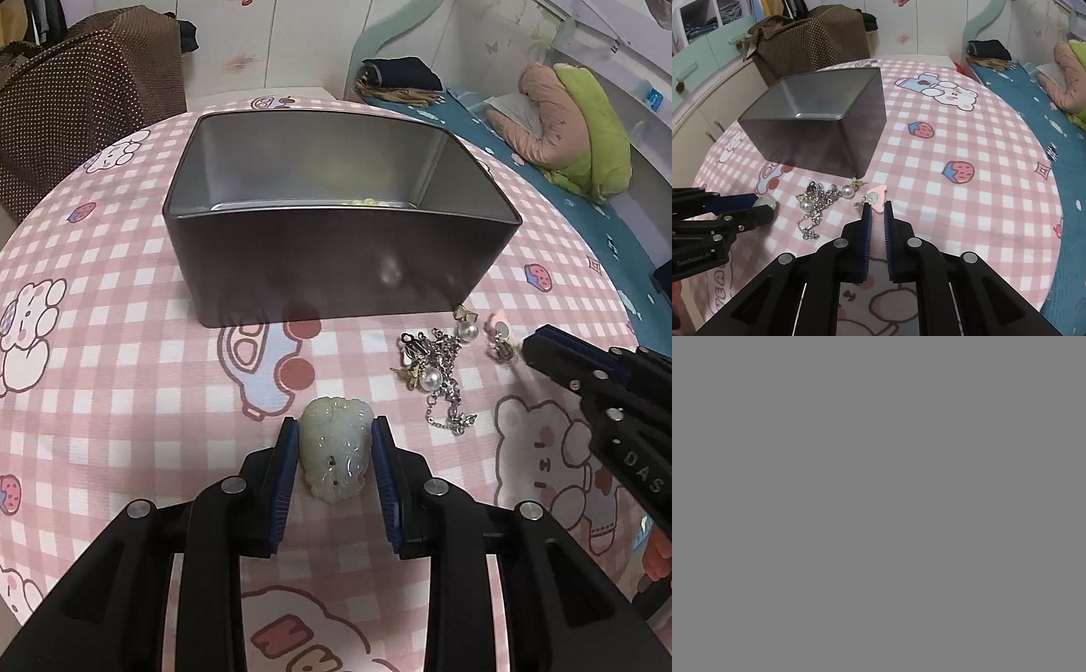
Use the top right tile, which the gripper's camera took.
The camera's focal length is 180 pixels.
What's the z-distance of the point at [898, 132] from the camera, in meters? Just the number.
0.20

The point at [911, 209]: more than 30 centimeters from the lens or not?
no

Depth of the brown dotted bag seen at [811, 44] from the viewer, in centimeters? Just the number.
60

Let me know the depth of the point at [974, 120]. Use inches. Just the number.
8

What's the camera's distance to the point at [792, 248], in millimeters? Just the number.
128

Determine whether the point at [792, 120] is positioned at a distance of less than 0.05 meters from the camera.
no

